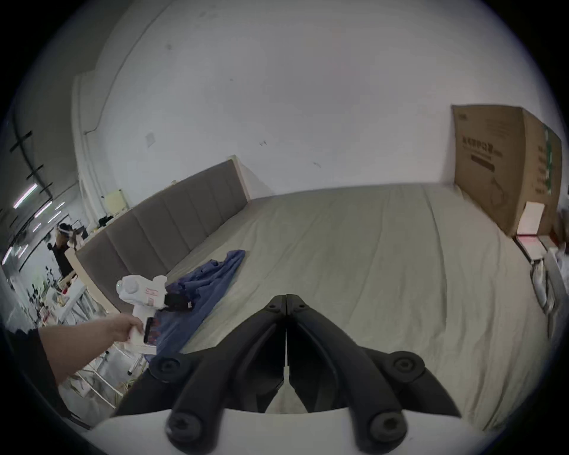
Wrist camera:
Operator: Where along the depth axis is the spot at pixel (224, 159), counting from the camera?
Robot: Its depth is about 121.3 centimetres.
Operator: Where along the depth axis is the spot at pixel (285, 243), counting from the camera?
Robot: Its depth is about 63.1 centimetres.
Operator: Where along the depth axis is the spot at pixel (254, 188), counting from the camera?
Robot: Its depth is about 126.6 centimetres.
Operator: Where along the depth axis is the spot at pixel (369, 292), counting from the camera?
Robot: Its depth is about 35.1 centimetres.
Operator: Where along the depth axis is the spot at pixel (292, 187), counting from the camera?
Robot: Its depth is about 114.6 centimetres.
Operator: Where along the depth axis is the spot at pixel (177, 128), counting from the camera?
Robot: Its depth is about 118.4 centimetres.
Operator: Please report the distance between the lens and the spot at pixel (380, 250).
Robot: That's 45.4 centimetres.
